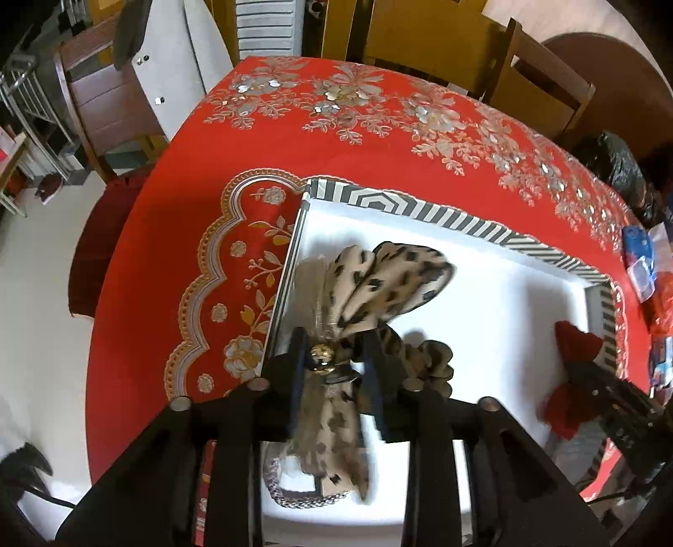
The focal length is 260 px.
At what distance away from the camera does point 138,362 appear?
0.13m

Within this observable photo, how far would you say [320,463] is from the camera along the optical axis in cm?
10.0

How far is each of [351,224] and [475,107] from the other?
11.91 inches

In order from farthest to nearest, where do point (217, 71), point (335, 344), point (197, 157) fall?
point (217, 71) > point (197, 157) > point (335, 344)

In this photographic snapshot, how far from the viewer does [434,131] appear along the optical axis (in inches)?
9.20

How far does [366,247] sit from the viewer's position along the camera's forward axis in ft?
0.56

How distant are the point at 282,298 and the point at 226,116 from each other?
20.6 cm

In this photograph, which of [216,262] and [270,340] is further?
[216,262]

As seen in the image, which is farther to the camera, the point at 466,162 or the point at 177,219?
the point at 466,162

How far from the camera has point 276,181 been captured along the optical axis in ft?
0.61

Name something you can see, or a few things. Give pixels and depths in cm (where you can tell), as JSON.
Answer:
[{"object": "silver chain bracelet", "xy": [294, 499]}, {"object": "gold bead", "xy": [321, 354], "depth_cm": 11.0}, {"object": "leopard-print hair bow", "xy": [390, 286], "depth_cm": 10.9}, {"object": "red floral tablecloth", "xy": [176, 177], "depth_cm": 17.9}]

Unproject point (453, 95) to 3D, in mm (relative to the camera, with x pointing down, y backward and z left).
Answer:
(-257, -277, -172)

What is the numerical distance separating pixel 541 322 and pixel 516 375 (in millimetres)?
56

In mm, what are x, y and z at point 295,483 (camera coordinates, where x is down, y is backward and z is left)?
(123, -116, 22)

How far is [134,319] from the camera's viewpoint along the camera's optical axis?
0.455ft

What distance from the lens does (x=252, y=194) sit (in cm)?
18.0

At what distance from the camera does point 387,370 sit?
0.09 m

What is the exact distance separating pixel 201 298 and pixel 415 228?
150 mm
